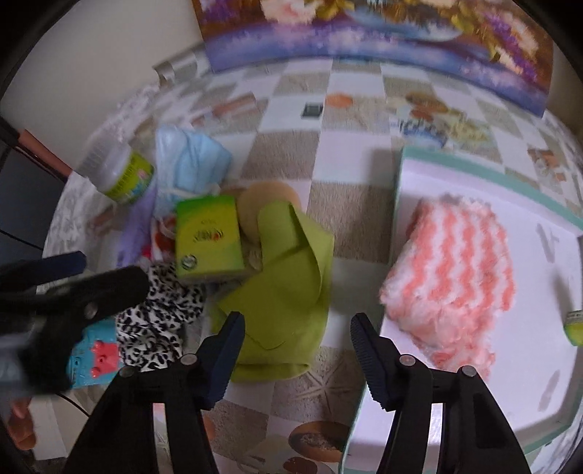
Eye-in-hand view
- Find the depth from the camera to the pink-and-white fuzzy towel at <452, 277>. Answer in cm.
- 9.6 cm.
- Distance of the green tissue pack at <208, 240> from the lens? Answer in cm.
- 14.5 cm.
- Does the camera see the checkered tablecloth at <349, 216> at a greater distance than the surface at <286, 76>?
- No.
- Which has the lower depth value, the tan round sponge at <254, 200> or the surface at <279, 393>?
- The surface at <279, 393>.
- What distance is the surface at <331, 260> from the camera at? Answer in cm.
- 14.7 cm.
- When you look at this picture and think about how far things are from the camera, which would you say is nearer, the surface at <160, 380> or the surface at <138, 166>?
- The surface at <160, 380>.
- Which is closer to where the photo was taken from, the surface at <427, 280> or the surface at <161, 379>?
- The surface at <161, 379>.
